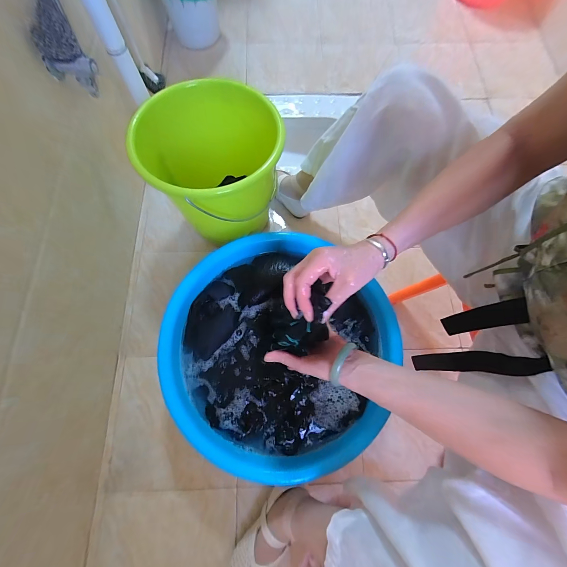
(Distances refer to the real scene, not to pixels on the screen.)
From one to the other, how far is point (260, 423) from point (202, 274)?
342 millimetres

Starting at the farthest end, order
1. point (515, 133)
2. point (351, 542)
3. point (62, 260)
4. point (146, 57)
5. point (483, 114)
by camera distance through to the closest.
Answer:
point (483, 114) → point (146, 57) → point (62, 260) → point (351, 542) → point (515, 133)

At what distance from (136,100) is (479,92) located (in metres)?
1.237

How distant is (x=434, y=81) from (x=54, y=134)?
27.17 inches

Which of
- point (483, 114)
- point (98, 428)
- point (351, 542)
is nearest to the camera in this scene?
point (351, 542)

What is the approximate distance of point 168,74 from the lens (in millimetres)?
1016

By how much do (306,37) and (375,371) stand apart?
153.0 cm

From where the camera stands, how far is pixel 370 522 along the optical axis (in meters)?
0.389

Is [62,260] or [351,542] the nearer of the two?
[351,542]

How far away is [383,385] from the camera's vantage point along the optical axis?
1.110ft

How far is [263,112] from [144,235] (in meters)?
0.488

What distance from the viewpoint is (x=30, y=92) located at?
48.0 cm

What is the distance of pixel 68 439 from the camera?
1.703ft

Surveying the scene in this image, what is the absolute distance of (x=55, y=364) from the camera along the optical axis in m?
0.508

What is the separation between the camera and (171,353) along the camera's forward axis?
0.574 meters

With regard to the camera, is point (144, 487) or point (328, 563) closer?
point (328, 563)

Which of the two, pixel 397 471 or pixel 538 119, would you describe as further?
pixel 397 471

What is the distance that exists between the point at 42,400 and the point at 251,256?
48.0cm

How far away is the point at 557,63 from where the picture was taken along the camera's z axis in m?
1.029

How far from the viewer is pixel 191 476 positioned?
0.623 m

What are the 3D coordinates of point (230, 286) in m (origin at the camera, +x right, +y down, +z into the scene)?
(-0.124, 0.006, 0.628)

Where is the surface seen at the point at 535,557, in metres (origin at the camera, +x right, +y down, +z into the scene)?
(0.238, 0.258, 0.253)

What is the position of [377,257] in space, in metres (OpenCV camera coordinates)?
(0.113, -0.032, 0.322)
